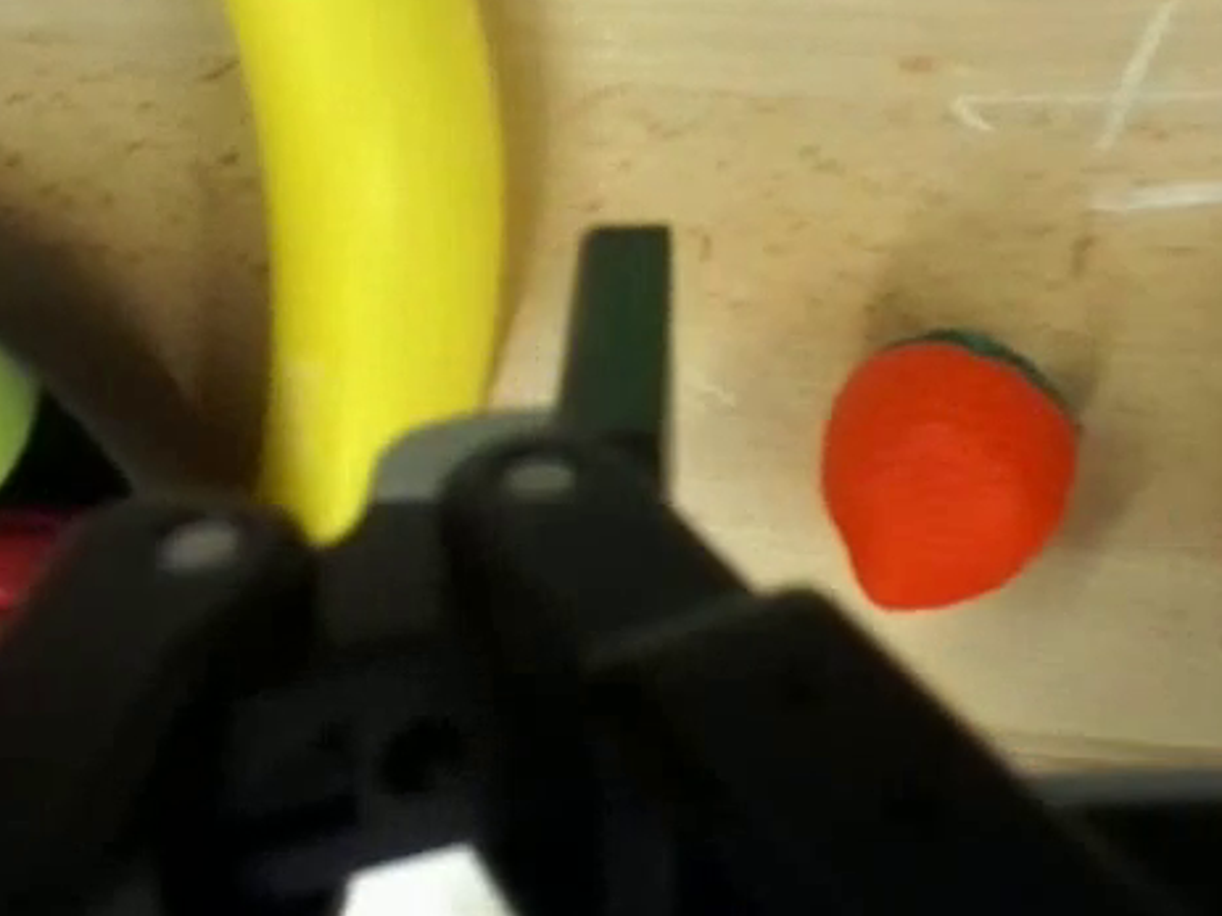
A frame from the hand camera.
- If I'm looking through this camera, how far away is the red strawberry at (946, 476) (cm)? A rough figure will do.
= 32
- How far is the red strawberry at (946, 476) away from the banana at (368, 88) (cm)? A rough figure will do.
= 11
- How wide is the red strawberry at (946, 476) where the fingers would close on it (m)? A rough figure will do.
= 0.04
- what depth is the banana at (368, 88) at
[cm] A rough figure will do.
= 31
